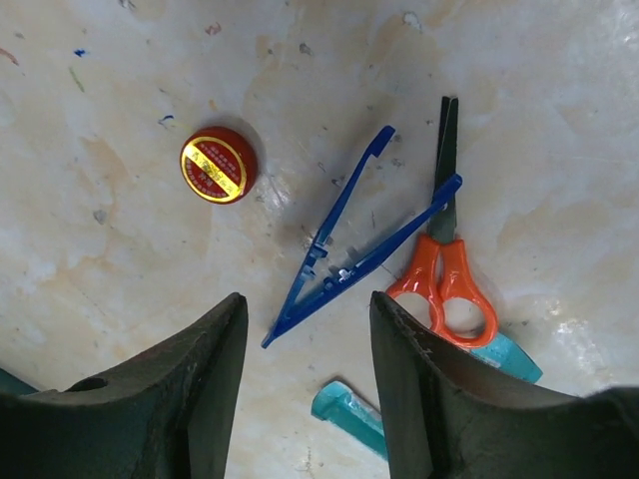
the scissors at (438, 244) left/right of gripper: right
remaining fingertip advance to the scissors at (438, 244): 1.1 centimetres
